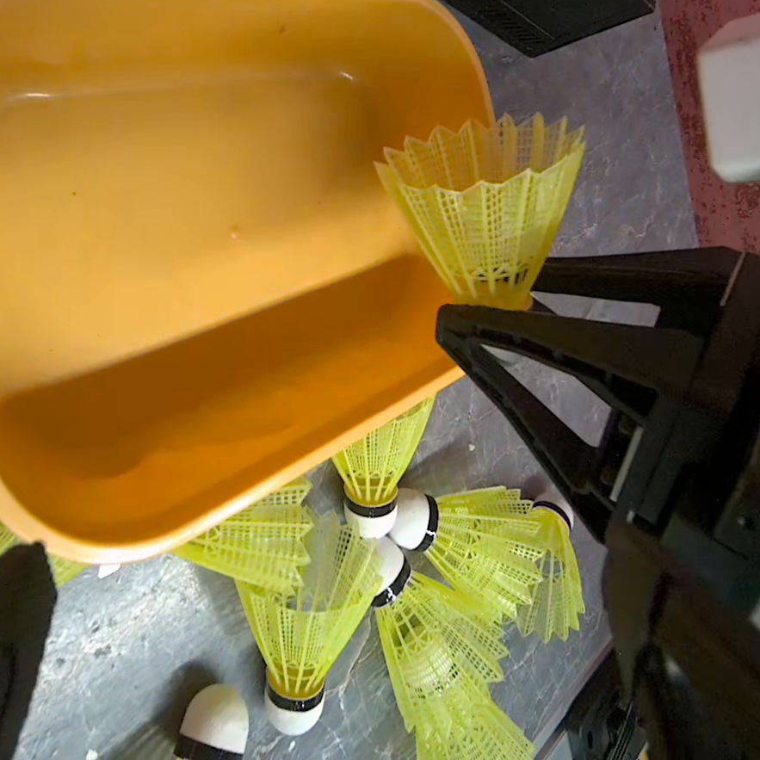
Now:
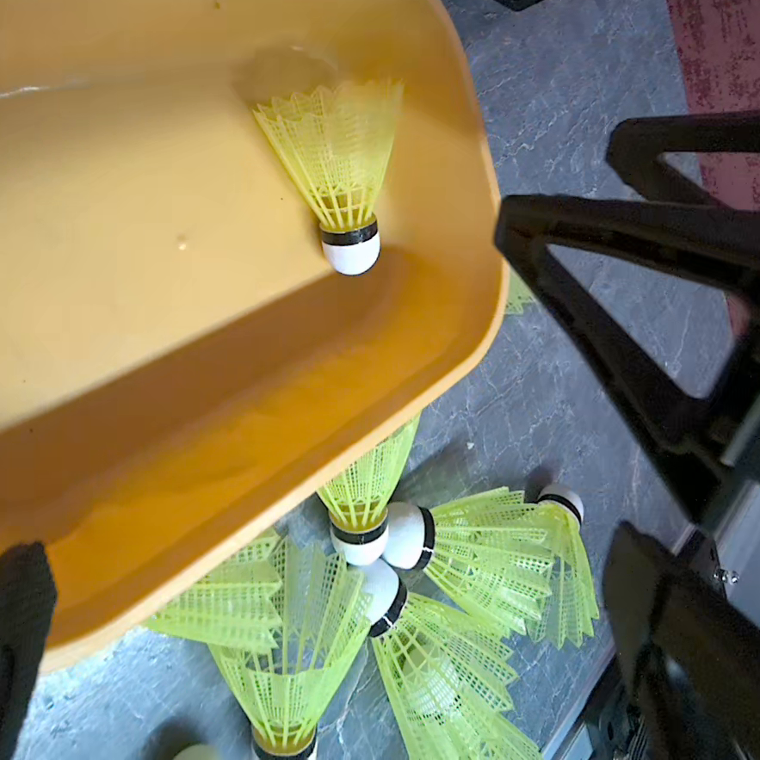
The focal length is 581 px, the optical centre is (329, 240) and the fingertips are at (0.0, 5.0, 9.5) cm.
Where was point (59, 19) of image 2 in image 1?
[161, 30]
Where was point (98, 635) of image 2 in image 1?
[155, 546]
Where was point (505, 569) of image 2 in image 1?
[501, 555]
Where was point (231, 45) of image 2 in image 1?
[288, 64]
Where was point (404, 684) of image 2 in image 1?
[405, 652]
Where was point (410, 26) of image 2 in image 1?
[440, 62]
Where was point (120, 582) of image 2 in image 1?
[170, 508]
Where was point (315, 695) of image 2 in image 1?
[331, 638]
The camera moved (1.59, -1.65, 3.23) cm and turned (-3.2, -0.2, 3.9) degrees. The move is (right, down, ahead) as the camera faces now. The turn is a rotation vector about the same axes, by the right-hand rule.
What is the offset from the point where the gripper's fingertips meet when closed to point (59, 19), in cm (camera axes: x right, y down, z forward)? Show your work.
Match in image 1: (161, 30)
Lens distortion: small
With the camera's turn undone = (161, 30) rotated by (3.2, 0.2, -3.9) degrees = (144, 5)
Parallax in x = 144 − 59 = 85 px
Pixels from centre = 144 − 329 = -185 px
Depth = (focal length × move right − pixels from centre × move ahead) ÷ parallax = (581 × 1.59 − (-185) × 3.23) ÷ 85 = (923.79 − (-597.55)) ÷ 85 = 1521.34 ÷ 85 = 17.9 cm
Right of the camera ≈ -8.3 cm
Down from the camera ≈ -6.4 cm
Offset = (right, down, depth) − fingertips = (-8.3, -6.4, 17.9) − (0.0, 5.0, 9.5) = (-8.3, -11.4, 8.4) cm
Between the fingers? no
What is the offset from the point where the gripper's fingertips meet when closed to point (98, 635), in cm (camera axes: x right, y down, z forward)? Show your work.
Match in image 1: (155, 546)
Lens distortion: small
With the camera's turn undone = (155, 546) rotated by (3.2, 0.2, -3.9) degrees = (181, 516)
Parallax in y = 516 − 635 = -119 px
Pixels from centre = 516 − 240 = 276 px
Depth = (focal length × move down − pixels from centre × move ahead) ÷ parallax = (581 × (-1.65) − 276 × 3.23) ÷ (-119) = (-958.65 − 891.48) ÷ (-119) = -1850.13 ÷ (-119) = 15.5 cm
Right of the camera ≈ -6.2 cm
Down from the camera ≈ 9.9 cm
Offset = (right, down, depth) − fingertips = (-6.2, 9.9, 15.5) − (0.0, 5.0, 9.5) = (-6.2, 4.9, 6.0) cm
Between the fingers? no
